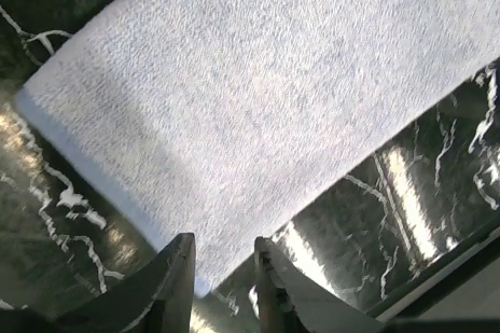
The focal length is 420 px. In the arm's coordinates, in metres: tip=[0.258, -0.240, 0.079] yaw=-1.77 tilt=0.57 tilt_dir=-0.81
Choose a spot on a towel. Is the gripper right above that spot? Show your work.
Towel: pixel (265, 57)
Going straight down, the gripper lands at: (186, 192)
Error right in the picture ≈ 0.037 m
Error up in the picture ≈ 0.059 m
Picture right, in the arm's axes = (cos(yaw), sin(yaw)) = (cos(-1.77), sin(-1.77)) = (-0.198, -0.980)
Picture up, in the arm's axes = (-sin(yaw), cos(yaw)) = (0.980, -0.198)
Move = error right × picture right + error up × picture up = 0.037 × (-0.198, -0.980) + 0.059 × (0.980, -0.198) = (0.050, -0.048) m
Goal = tip + move = (0.258, -0.240) + (0.050, -0.048) = (0.308, -0.288) m
Length of the move = √(0.050² + (-0.048)²) = 0.069 m
Lined up (within 0.02 m)? 0.069 ≥ 0.02, so no
